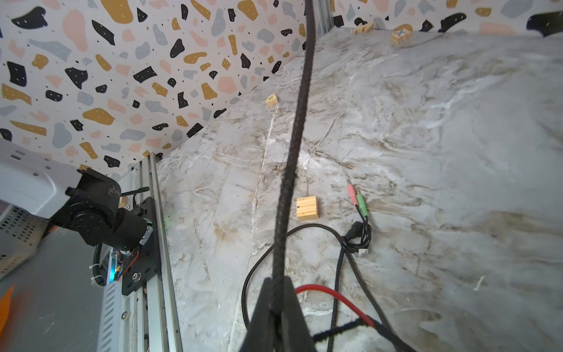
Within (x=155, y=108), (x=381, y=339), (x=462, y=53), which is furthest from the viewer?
(x=155, y=108)

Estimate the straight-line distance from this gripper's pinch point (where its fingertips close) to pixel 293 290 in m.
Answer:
0.016

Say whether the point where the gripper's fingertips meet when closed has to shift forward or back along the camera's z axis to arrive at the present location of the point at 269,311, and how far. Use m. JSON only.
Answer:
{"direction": "back", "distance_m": 0.023}

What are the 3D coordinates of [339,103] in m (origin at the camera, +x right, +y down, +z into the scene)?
(0.134, -0.140, 0.420)

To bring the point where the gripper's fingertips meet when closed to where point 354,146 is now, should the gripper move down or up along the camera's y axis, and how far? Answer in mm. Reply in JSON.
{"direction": "up", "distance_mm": 95}

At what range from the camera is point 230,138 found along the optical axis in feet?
1.655

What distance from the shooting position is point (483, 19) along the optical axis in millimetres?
395

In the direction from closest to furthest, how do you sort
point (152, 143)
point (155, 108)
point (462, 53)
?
point (462, 53) < point (155, 108) < point (152, 143)

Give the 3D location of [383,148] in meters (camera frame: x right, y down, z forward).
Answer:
(0.170, -0.038, 0.314)

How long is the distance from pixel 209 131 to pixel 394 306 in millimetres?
543

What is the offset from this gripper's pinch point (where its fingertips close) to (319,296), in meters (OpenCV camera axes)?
(0.051, 0.083, 0.136)

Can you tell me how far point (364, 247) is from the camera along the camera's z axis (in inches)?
9.27

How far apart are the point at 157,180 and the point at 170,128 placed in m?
0.184

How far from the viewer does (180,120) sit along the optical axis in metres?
0.630

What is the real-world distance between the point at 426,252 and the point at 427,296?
0.042m

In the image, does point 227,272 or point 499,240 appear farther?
point 227,272

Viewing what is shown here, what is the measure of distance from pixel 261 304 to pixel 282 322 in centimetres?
1.1

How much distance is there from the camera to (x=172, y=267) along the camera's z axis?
1.102 ft

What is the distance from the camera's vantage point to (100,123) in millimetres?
537

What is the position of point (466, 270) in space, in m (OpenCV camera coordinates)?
(0.188, 0.089, 0.196)

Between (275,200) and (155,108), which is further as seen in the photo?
(155,108)

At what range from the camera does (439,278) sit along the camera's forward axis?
7.85 inches

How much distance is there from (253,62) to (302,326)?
0.719 metres

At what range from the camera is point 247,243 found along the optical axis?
1.007ft

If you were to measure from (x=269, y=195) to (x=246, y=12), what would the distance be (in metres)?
0.543

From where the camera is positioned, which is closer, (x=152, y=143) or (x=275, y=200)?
(x=275, y=200)

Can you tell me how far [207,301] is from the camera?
0.911 ft
